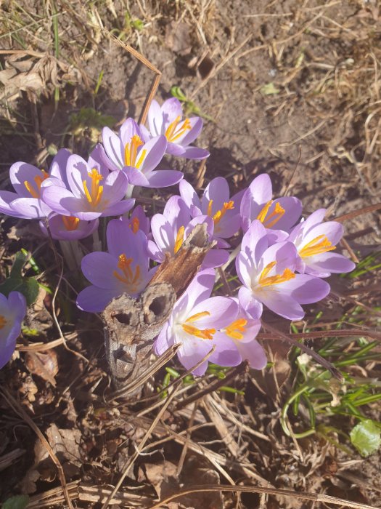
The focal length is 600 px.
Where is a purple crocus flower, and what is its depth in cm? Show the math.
Pixel: (199, 325)
Opposite edges: (193, 374), (210, 269)
Size in the image = √((210 − 193)² + (374 − 269)²) = 106 px
Real size ≈ 5.5 cm
Depth = focal length × real size ÷ size in the image = 600 × 5.5 ÷ 106 = 31.1 cm
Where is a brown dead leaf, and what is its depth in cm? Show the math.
Pixel: (162, 478)
Opposite edges: (147, 463), (175, 492)
Size in the image = √((175 − 147)² + (492 − 463)²) = 40 px
Real size ≈ 2.3 cm
Depth = focal length × real size ÷ size in the image = 600 × 2.3 ÷ 40 = 34.5 cm
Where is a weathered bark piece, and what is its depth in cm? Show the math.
Pixel: (149, 310)
Opposite edges: (110, 371), (205, 225)
Size in the image = √((205 − 110)² + (371 − 225)²) = 174 px
Real size ≈ 7.9 cm
Depth = focal length × real size ÷ size in the image = 600 × 7.9 ÷ 174 = 27.2 cm
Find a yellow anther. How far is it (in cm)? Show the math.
Pixel: (94, 188)
Opposite edges: (93, 207), (94, 168)
Size in the image = √((94 − 93)² + (207 − 168)²) = 39 px
Real size ≈ 2.1 cm
Depth = focal length × real size ÷ size in the image = 600 × 2.1 ÷ 39 = 32.3 cm
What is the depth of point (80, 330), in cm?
35.4
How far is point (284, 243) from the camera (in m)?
0.327
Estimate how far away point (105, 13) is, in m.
0.441
